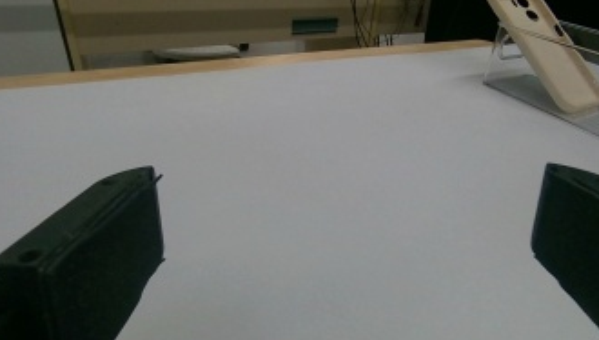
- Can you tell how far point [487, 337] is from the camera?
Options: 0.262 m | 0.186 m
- 0.186 m
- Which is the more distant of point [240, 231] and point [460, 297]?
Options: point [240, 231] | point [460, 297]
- point [240, 231]
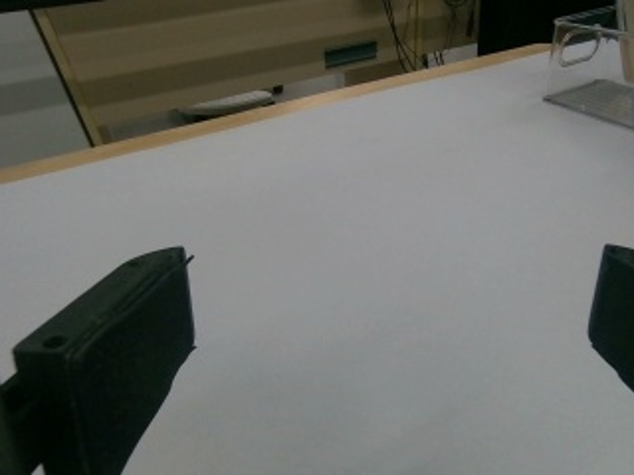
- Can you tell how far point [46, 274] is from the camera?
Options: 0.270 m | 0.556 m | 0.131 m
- 0.270 m
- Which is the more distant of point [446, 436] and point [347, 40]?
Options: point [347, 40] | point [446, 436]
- point [347, 40]
